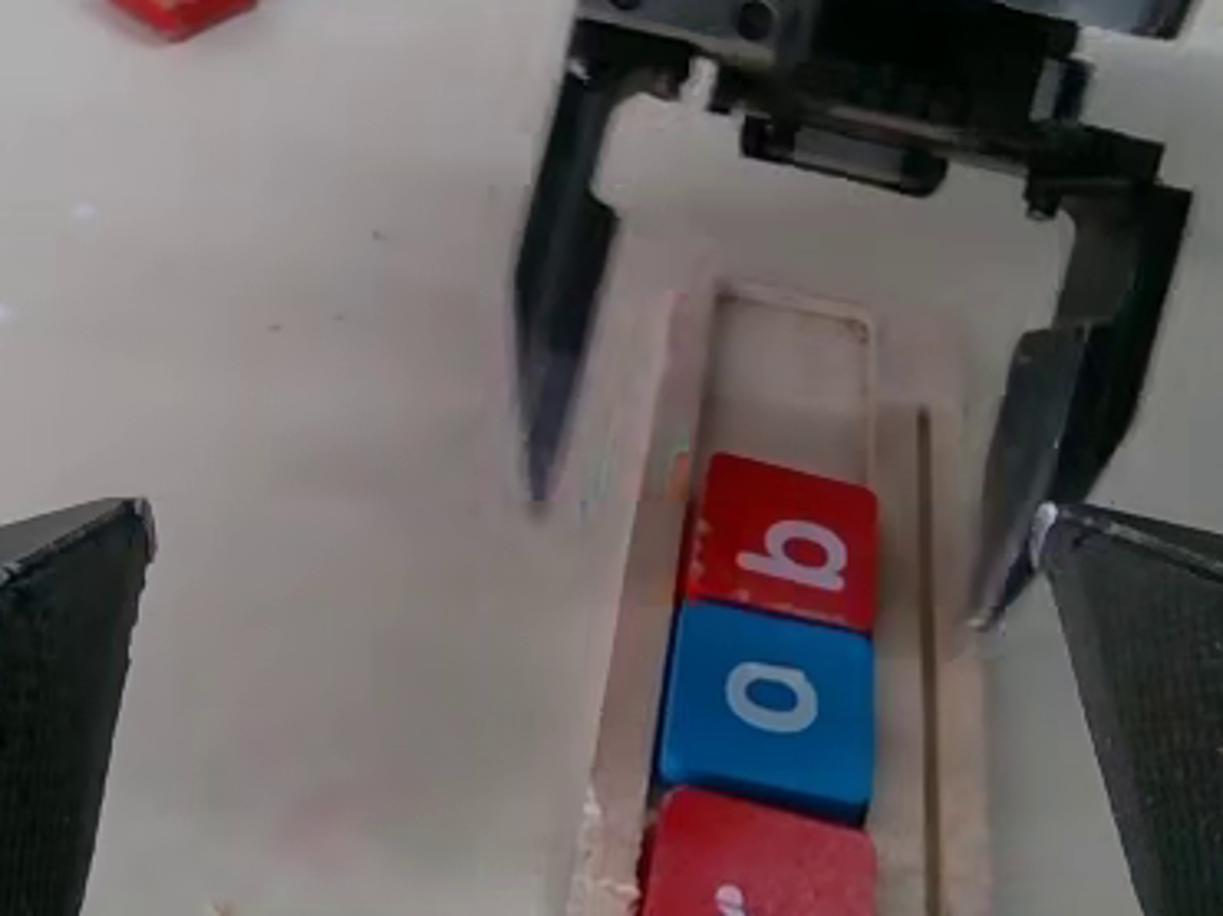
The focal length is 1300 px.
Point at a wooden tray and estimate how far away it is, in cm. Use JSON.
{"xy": [789, 380], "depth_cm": 25.1}
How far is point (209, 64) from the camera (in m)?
0.311
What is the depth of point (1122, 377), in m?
0.192
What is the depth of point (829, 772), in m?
0.188
